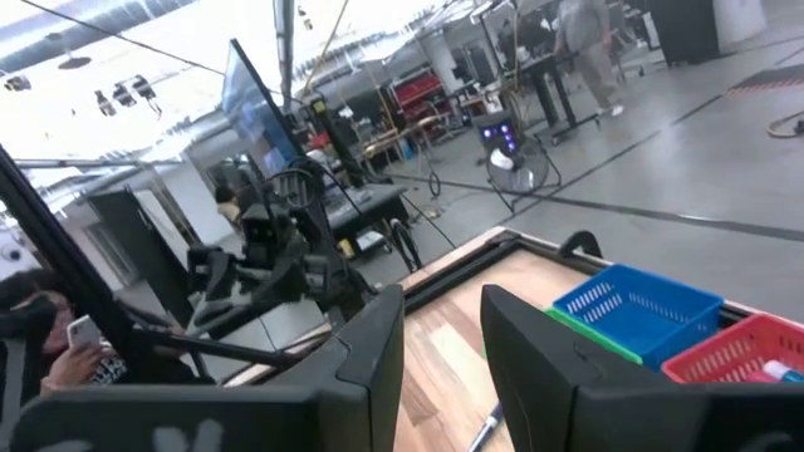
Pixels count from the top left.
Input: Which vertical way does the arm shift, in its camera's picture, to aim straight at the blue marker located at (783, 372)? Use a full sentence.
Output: In the camera picture, the jaws need to travel toward the blue marker located at (783, 372) by going down.
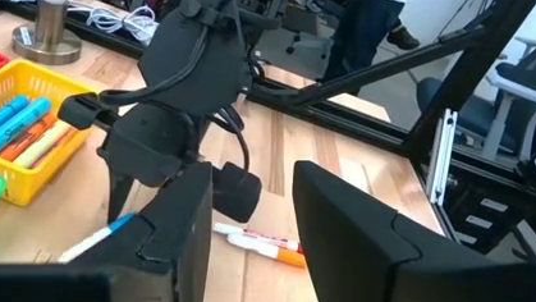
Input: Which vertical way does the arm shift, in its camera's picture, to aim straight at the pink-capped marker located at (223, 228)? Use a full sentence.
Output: In the camera picture, the jaws need to travel toward the pink-capped marker located at (223, 228) by going down.
